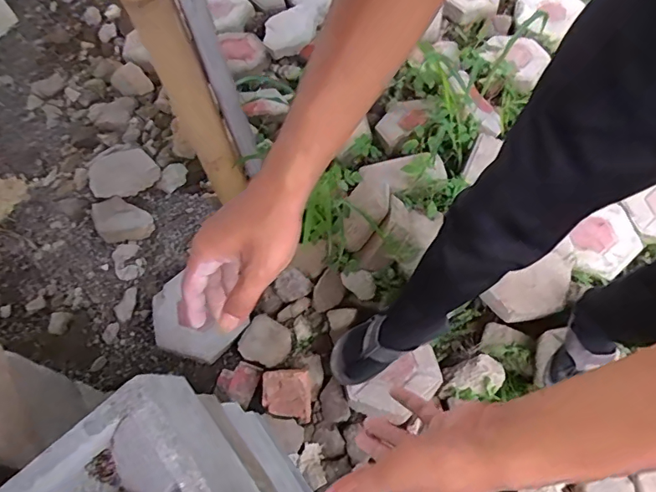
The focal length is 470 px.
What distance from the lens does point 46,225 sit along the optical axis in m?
1.178

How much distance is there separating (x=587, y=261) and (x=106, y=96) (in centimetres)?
137.4

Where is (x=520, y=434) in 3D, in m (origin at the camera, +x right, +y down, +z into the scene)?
(0.118, 0.115, 0.286)

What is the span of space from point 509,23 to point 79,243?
141.9 cm

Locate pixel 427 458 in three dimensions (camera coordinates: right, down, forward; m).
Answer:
(0.065, 0.139, 0.305)

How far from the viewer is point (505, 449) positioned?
285 millimetres

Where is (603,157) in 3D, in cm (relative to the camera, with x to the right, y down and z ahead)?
(28.7, -9.2, 48.6)

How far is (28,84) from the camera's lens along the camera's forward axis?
1454 mm

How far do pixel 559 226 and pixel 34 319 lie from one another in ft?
3.624

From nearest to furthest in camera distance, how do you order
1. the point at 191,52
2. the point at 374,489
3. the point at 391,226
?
1. the point at 374,489
2. the point at 191,52
3. the point at 391,226

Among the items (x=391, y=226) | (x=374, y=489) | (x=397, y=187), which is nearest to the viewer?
(x=374, y=489)

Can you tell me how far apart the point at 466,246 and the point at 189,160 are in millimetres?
866

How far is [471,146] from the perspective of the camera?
1201mm

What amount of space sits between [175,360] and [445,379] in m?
0.577

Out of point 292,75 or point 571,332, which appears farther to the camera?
point 292,75

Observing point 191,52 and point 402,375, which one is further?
point 402,375

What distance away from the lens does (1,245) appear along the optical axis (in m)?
1.157

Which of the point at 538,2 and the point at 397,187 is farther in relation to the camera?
the point at 538,2

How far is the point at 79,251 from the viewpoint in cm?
113.9

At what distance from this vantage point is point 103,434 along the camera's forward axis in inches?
16.92

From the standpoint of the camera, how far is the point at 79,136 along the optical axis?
52.91 inches

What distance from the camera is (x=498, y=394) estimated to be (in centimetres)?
96.1

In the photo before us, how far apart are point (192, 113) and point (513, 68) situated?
3.092 feet
